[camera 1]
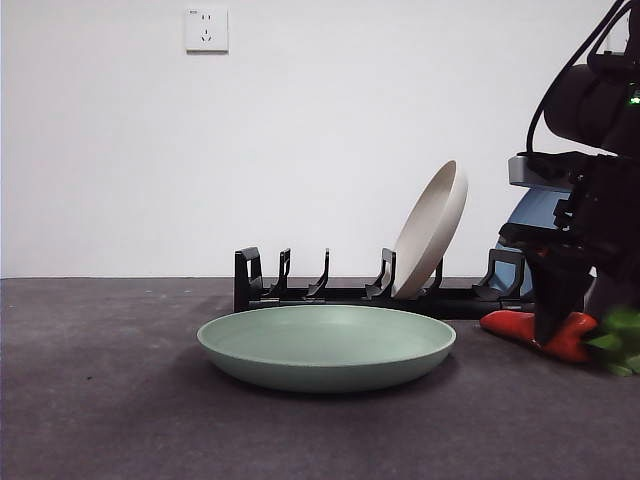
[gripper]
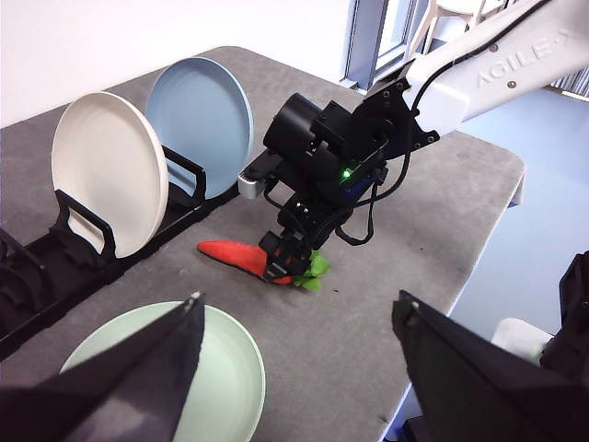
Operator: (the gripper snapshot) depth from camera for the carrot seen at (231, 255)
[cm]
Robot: Around 54.2 centimetres.
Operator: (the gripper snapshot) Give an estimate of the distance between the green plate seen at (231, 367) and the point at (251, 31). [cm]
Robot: I'd say 97.8 centimetres.
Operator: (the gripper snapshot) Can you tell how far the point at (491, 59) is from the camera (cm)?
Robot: Its depth is about 31.9 centimetres.
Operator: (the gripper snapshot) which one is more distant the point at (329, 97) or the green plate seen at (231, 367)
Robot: The point at (329, 97) is farther.
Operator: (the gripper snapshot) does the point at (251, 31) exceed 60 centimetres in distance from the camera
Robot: Yep.
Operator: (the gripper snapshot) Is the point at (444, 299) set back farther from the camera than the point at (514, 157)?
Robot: Nope.
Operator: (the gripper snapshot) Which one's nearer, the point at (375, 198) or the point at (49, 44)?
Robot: The point at (375, 198) is closest.
